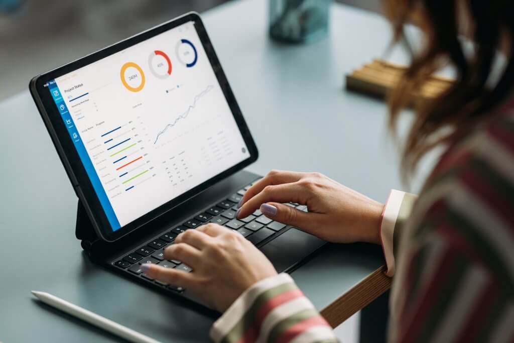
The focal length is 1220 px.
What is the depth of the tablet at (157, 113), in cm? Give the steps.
Endpoints: (60, 160), (230, 86)
True size ≈ 19.0 cm
Size in the image = sqrt((230 - 60)^2 + (160 - 86)^2) = 185 px
Depth = focal length * true size / size in the image = 1220 * 19.0 / 185 = 125.3 cm
